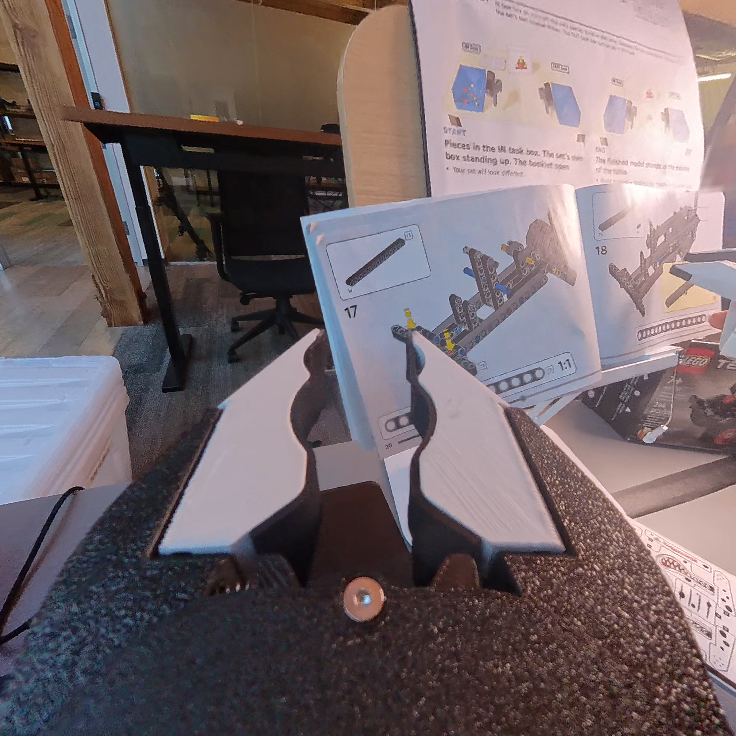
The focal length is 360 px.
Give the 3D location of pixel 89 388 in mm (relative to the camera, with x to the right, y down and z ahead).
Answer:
(-677, 52, 886)

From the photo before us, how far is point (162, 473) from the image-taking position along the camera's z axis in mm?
77

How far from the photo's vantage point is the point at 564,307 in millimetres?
230

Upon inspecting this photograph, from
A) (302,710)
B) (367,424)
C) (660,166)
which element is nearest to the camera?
(302,710)

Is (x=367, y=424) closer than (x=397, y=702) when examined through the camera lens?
No

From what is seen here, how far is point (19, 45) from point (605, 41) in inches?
90.71

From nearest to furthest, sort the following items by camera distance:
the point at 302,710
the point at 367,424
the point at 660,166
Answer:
1. the point at 302,710
2. the point at 367,424
3. the point at 660,166

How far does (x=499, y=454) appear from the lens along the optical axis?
8.1cm

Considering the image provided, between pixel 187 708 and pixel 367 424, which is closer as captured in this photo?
pixel 187 708

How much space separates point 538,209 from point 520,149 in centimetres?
4.1

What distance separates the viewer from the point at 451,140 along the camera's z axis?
205 millimetres

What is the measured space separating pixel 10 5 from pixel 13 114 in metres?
5.348

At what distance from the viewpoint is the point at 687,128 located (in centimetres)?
29.5

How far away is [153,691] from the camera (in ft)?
0.141

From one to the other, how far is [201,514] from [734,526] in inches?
19.65

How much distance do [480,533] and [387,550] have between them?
0.891ft

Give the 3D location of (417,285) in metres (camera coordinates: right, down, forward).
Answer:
(0.029, -0.046, 0.205)

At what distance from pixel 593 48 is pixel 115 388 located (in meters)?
1.143

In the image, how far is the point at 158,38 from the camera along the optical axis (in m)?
2.582

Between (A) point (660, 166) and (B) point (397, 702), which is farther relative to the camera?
(A) point (660, 166)

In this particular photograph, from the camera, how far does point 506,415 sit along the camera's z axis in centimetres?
9.3

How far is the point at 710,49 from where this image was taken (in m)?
2.998

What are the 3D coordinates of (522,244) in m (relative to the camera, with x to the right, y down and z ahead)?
(0.096, -0.075, 0.219)
